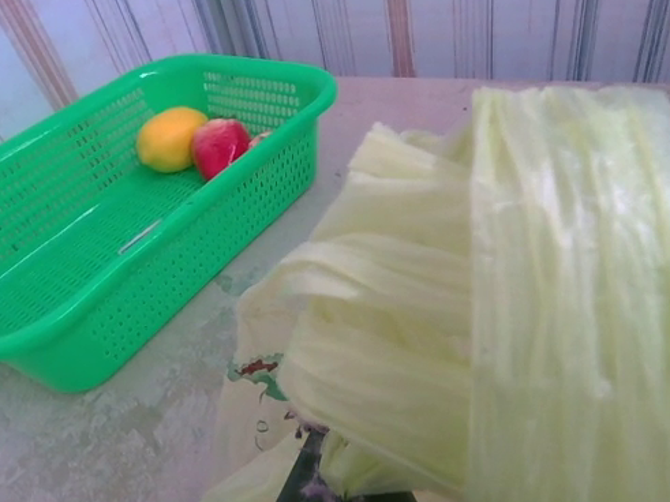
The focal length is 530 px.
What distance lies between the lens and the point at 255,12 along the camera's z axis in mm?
763

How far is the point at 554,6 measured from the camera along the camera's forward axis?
2.002 ft

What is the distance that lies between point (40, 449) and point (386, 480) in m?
0.361

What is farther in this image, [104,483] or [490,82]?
[490,82]

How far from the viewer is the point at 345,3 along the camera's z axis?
2.309 feet

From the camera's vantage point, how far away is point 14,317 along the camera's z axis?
1.497 ft

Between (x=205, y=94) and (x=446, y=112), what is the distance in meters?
0.270

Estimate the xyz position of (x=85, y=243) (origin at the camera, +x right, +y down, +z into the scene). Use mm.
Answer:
(-244, -7, 517)

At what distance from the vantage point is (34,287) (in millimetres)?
481

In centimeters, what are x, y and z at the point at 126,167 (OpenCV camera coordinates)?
(-22.9, -9.2, 58.3)

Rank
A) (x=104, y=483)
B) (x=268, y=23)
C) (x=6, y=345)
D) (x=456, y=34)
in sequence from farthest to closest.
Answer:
(x=268, y=23) → (x=456, y=34) → (x=104, y=483) → (x=6, y=345)

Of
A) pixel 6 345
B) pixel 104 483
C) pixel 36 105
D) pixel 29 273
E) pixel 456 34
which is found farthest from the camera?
pixel 456 34

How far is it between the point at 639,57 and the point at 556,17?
4.20 inches

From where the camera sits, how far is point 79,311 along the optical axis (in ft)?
1.036

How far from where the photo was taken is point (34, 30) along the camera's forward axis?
0.536 meters

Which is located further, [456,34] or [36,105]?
[456,34]

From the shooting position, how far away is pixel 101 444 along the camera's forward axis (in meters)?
0.349

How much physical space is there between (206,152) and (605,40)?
47.2cm

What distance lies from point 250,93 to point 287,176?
0.433 feet

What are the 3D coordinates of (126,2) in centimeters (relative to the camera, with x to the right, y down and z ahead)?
(-24.9, -29.7, 63.2)

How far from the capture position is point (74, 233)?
53.1 cm

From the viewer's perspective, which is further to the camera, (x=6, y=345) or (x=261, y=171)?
(x=261, y=171)

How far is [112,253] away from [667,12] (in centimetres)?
63.1
